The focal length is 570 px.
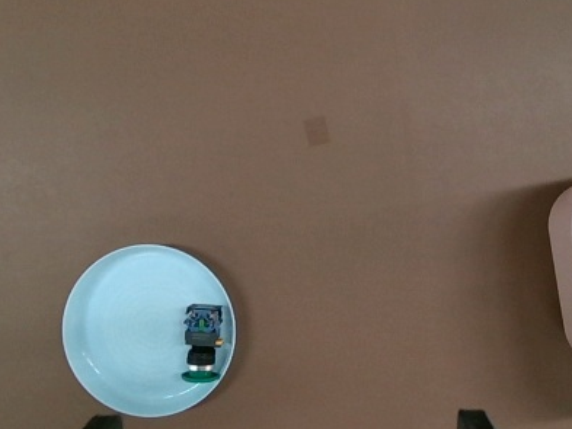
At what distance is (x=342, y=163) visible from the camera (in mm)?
600

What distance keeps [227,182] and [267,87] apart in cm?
11.0

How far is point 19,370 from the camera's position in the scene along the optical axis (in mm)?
639

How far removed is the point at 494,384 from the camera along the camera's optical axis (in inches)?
23.36

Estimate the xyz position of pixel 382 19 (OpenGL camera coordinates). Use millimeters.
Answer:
(102, 208, -592)

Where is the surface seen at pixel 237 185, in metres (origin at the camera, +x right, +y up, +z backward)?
(-0.051, 0.031, -0.611)

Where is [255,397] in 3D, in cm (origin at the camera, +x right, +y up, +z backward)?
(-3.2, -19.9, -61.7)

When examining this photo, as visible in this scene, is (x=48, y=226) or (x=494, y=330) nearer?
(x=494, y=330)

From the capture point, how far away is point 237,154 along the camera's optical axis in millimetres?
610

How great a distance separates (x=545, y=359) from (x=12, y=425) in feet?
1.922

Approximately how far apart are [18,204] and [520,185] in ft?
1.780

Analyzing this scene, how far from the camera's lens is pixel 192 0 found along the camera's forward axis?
609 millimetres

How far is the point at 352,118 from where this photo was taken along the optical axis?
598mm

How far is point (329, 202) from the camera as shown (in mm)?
603

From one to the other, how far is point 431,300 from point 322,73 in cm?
27.0

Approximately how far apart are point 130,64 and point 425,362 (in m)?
0.452

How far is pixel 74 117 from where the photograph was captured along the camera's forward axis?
0.624 metres

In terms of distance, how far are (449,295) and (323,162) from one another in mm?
197

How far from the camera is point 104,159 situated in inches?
24.53
